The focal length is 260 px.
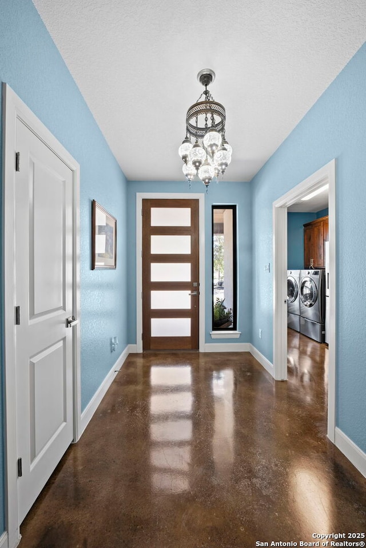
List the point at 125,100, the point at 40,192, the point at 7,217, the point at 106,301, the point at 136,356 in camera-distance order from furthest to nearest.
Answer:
the point at 136,356
the point at 106,301
the point at 125,100
the point at 40,192
the point at 7,217

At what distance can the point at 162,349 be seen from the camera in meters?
4.11

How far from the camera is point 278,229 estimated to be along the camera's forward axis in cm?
307

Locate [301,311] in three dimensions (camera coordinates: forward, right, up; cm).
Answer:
(517, 235, -74)

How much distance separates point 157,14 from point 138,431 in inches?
108

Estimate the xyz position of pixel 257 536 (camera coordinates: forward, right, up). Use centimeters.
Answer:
(124, 35, -125)

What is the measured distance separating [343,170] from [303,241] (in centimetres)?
440

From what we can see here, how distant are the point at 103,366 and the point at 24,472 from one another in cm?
140

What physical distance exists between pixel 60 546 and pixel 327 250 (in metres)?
5.03

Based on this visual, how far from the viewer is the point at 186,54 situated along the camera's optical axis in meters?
1.69

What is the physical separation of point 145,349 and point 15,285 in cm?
308

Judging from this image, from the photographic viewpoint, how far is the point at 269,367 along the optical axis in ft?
10.7

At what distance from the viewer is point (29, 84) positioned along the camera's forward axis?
134 cm

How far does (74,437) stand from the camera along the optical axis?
6.31 feet

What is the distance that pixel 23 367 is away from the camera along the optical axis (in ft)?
4.24

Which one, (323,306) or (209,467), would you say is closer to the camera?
(209,467)

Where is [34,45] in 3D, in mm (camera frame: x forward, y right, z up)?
(1378, -789, 1211)

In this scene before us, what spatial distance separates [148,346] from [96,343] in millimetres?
1684

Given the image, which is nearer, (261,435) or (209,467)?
(209,467)

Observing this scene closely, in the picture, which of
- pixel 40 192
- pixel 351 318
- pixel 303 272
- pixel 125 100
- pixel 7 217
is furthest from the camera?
pixel 303 272

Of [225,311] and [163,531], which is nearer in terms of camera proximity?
[163,531]

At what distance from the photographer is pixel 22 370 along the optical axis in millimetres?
1285

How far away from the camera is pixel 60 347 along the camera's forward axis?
1.74 meters
